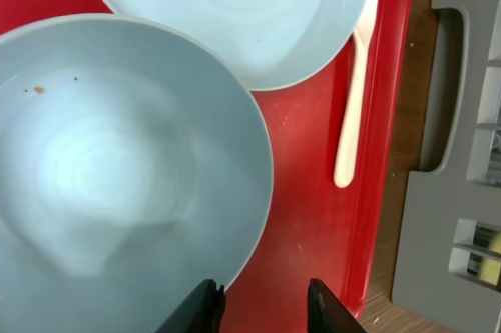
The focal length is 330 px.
In this image, the red tray seen at column 319, row 236 sits on the gripper's right.
The forward distance from the fingertips along the gripper's pointing direction to the red tray seen at column 319, row 236 is 142mm.
